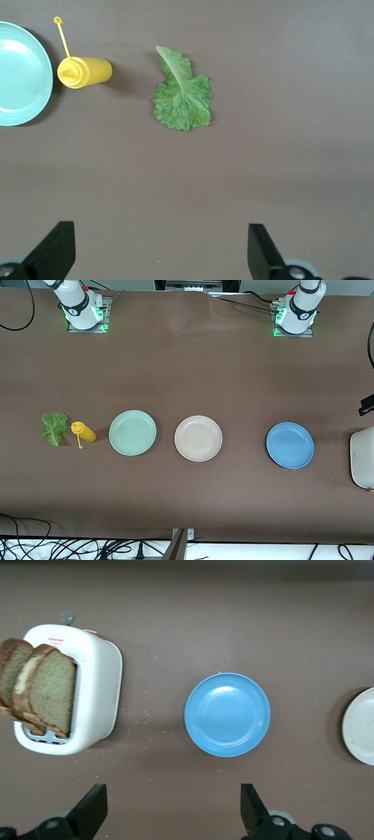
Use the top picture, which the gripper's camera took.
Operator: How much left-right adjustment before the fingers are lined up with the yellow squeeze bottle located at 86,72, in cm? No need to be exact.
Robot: left 13 cm
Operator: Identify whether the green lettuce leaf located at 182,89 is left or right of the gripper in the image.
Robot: right
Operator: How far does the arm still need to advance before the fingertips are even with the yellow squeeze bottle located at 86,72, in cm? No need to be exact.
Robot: 30 cm
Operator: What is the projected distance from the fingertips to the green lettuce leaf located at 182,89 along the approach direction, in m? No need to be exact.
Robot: 0.40 m
